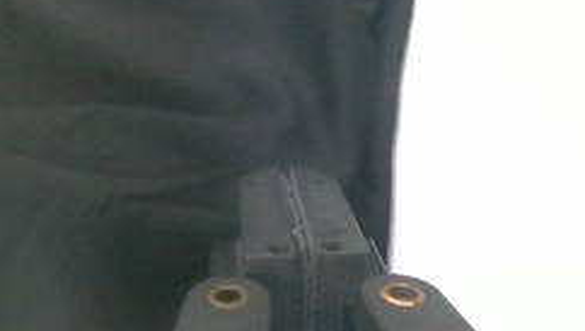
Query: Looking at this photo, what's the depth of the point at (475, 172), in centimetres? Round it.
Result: 15 cm.
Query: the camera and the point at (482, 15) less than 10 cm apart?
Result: No.
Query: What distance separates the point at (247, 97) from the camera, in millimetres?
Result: 180 mm.
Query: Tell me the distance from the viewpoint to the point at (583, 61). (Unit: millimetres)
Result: 163 mm.
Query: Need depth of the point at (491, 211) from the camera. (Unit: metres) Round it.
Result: 0.15 m.
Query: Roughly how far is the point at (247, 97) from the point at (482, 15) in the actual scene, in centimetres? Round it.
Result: 8 cm.
